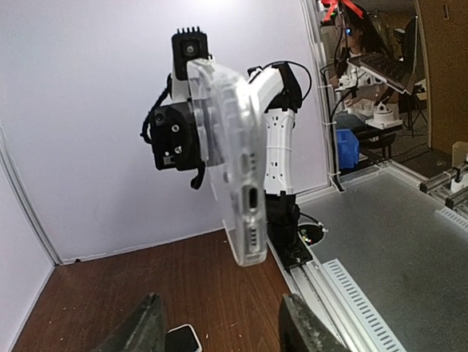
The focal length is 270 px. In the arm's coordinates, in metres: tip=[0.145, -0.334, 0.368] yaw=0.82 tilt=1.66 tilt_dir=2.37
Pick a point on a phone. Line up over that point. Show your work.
Phone: at (181, 339)
Spot straight below the gripper: below the image
Error right in the image ~ -0.170 m
Error up in the image ~ 0.234 m
Image right, in the arm's axes = (cos(yaw), sin(yaw)) = (cos(0.82), sin(0.82)) = (0.682, 0.731)
Image up, in the arm's axes = (-sin(yaw), cos(yaw)) = (-0.731, 0.682)
Move = error right * image right + error up * image up = -0.170 * (0.682, 0.731) + 0.234 * (-0.731, 0.682) = (-0.287, 0.035) m
Goal = tip + move = (0.145, -0.334) + (-0.287, 0.035) = (-0.142, -0.299) m
Length of the move = sqrt((-0.287)**2 + 0.035**2) = 0.289 m
Lined up already (within 0.02 m)? 0.289 >= 0.02, so no
